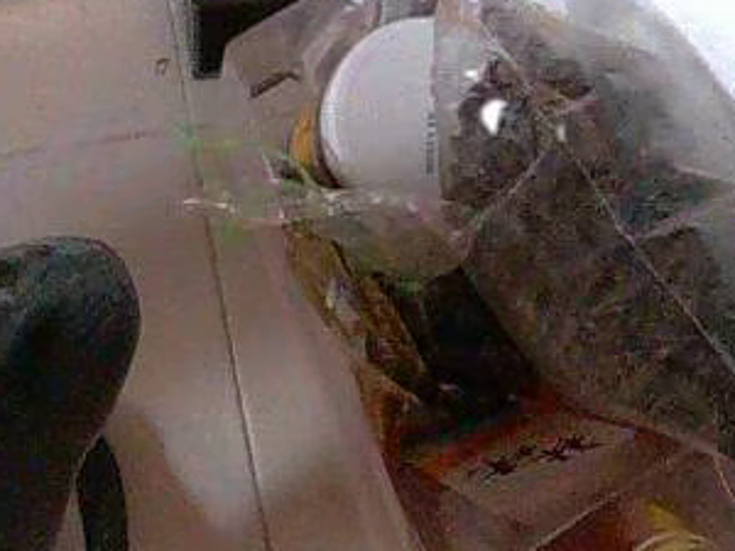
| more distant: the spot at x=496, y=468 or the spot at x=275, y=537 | spot at x=275, y=537 |
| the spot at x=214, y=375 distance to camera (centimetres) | 55 |
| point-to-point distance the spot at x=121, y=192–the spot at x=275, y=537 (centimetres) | 21 |
